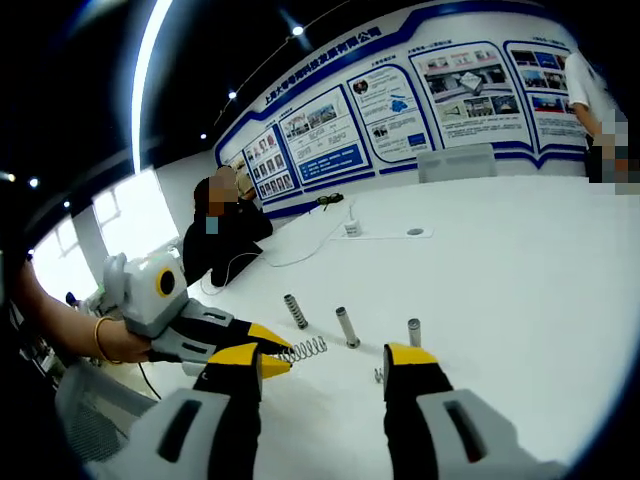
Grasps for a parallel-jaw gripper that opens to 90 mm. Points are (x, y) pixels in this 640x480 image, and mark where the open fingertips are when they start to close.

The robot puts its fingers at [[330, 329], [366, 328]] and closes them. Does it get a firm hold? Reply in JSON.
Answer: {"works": true}

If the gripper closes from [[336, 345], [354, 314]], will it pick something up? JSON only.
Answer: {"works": true}

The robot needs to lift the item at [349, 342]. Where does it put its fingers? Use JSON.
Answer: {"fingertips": [[342, 340], [352, 320]]}

